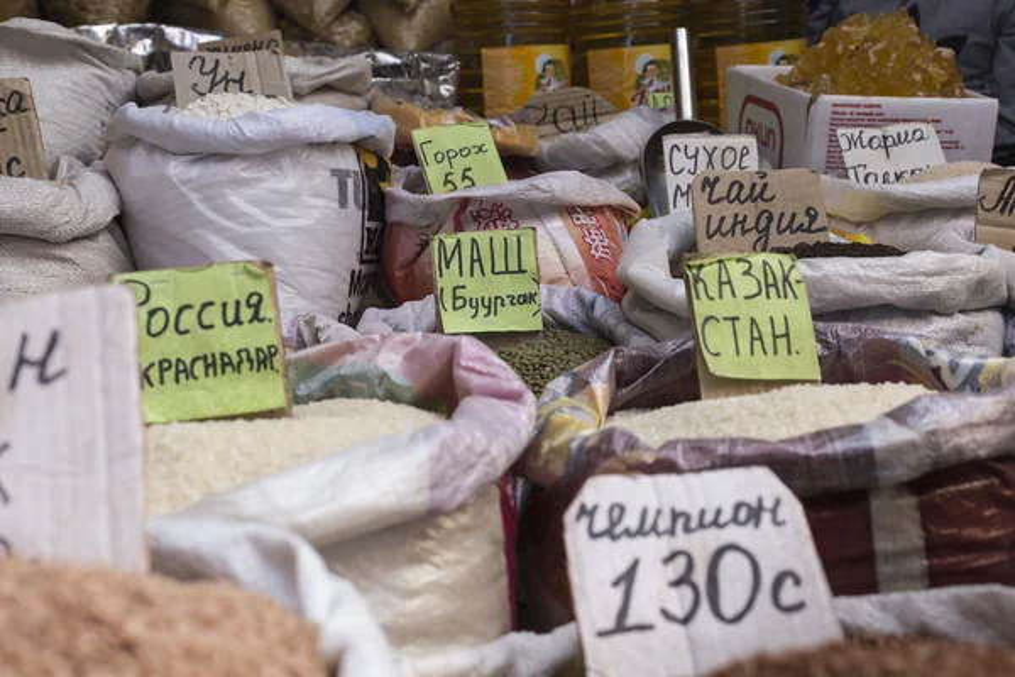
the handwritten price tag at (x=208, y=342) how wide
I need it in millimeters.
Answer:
143 millimeters.
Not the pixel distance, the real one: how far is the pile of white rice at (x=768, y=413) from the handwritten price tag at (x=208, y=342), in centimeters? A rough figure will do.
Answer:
51 centimeters.
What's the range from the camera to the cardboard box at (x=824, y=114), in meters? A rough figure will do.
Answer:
2.52 meters.
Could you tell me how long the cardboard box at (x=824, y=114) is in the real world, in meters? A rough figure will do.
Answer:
0.38 meters.
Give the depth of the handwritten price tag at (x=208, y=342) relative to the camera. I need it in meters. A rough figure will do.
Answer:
1.66 meters.
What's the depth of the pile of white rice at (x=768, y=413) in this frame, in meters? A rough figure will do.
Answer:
1.65 meters.
